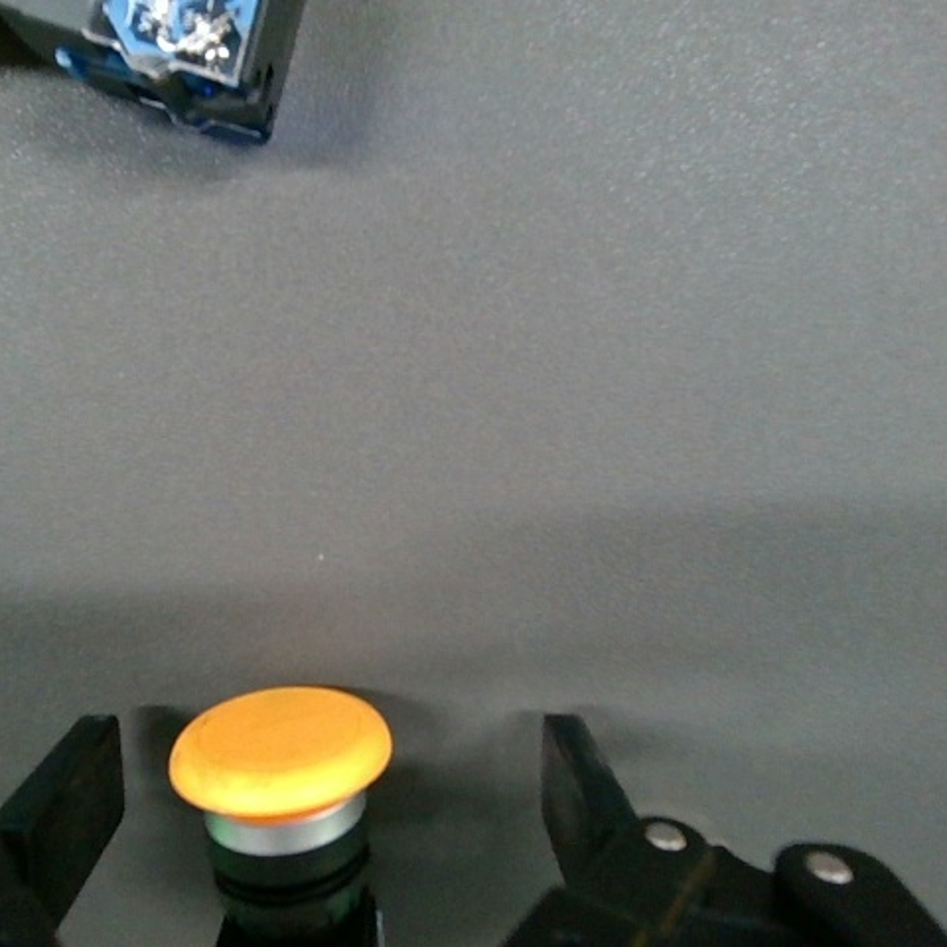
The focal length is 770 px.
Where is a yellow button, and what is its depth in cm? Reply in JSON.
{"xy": [279, 754], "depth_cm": 13.3}
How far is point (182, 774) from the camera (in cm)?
13.0
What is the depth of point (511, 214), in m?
0.140
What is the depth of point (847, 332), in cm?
14.2
